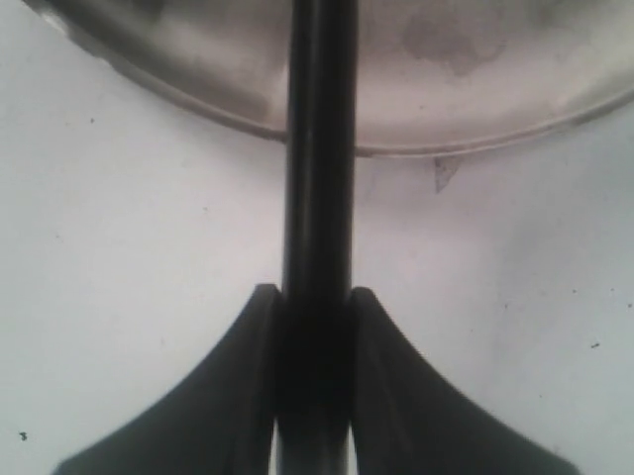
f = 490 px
the slim black knife at (319, 147) distance from lens: 10.8 cm
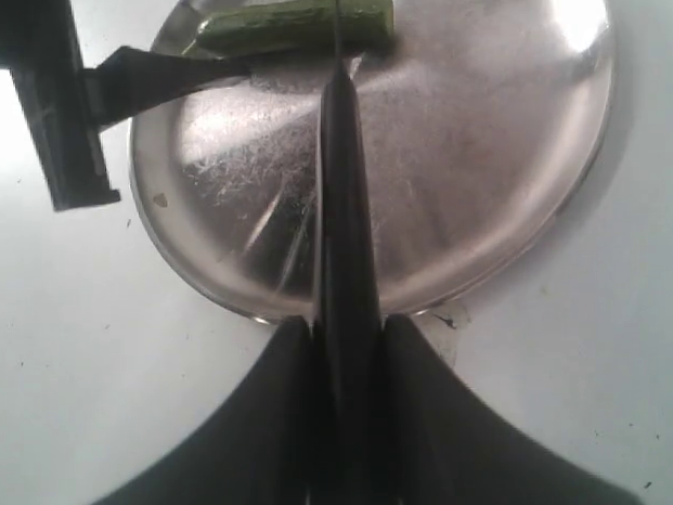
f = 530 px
the spot at pixel (231, 57) distance from lens: 31.5 cm
